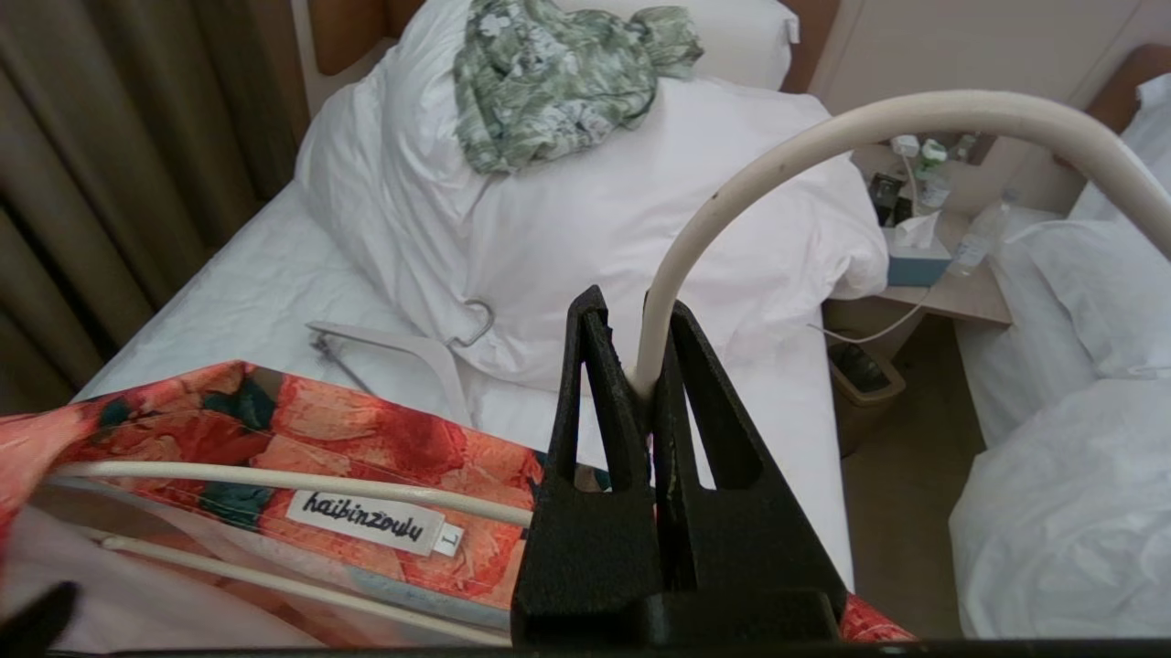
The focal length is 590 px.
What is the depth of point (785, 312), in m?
1.010
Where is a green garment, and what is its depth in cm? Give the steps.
Location: (559, 69)
Opposite edges: (456, 86), (656, 86)
Size in pixels = 656 - 456 = 200 px
Actual size ≈ 31.0 cm
Distance = focal length * actual size / size in pixels = 590 * 31.0 / 200 = 91.5 cm
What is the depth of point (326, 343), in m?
0.997
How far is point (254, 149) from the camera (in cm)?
182.5
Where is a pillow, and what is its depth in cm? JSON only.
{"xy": [750, 33], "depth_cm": 121.7}
